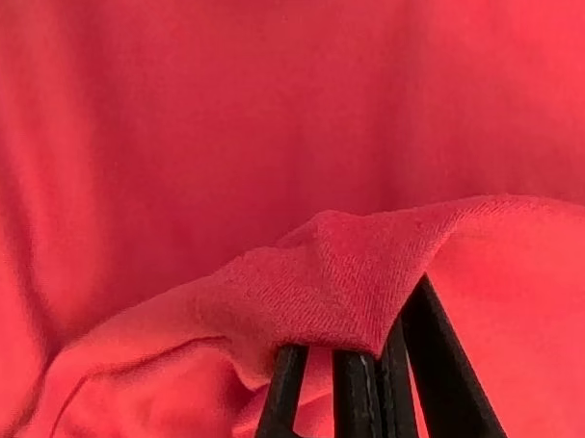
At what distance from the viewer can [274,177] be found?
0.196m

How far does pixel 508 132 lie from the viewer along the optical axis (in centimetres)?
21.4

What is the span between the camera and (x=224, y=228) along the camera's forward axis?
194 millimetres

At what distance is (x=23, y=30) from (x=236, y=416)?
122 millimetres

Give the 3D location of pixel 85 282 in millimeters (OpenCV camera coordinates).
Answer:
(-63, 19, 189)

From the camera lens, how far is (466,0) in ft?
0.671

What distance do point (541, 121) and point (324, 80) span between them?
0.253ft

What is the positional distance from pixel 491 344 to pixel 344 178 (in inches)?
2.72

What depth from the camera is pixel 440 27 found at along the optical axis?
0.203m

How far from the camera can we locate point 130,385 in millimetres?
168

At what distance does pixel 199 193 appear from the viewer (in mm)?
192

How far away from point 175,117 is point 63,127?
0.032 m

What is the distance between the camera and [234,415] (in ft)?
0.575

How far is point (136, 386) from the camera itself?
0.167 m

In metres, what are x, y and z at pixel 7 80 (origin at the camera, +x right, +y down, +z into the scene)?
(-0.078, -0.038, 0.176)

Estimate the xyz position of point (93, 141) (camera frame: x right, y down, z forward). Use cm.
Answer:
(-5.8, -2.2, 18.5)

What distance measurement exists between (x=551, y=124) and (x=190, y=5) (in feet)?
0.408
